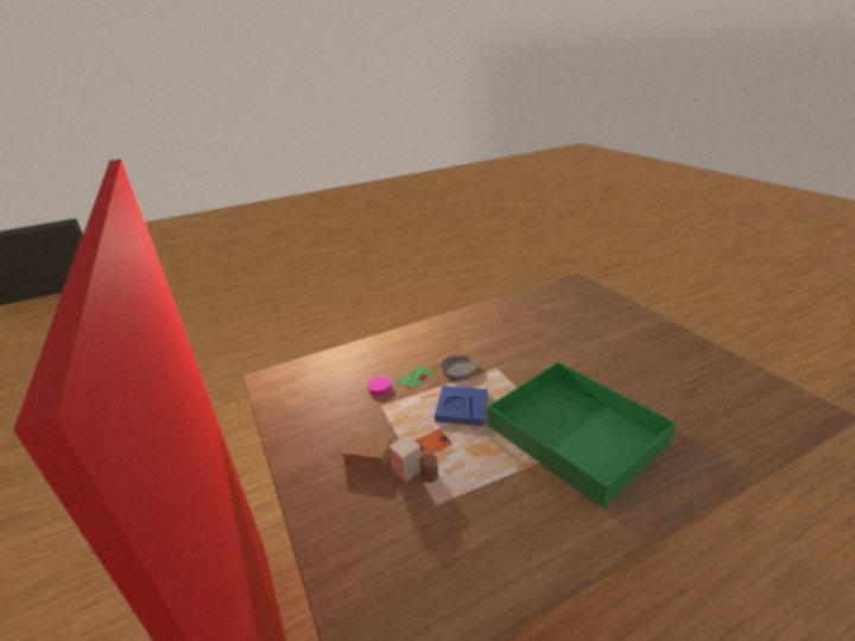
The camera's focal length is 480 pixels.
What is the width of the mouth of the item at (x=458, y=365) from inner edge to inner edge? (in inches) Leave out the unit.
3.4
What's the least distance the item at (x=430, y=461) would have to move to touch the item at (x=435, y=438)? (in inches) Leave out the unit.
1.1
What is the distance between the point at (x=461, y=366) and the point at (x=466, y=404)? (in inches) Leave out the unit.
6.3
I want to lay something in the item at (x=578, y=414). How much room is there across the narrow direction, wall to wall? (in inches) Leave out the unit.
8.8
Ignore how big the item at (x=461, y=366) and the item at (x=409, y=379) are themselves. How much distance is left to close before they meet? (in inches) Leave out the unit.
0.7
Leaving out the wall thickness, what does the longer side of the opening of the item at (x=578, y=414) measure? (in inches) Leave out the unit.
10.8
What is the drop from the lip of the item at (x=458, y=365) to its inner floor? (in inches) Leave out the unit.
0.5
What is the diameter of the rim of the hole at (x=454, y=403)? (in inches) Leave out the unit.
2.0
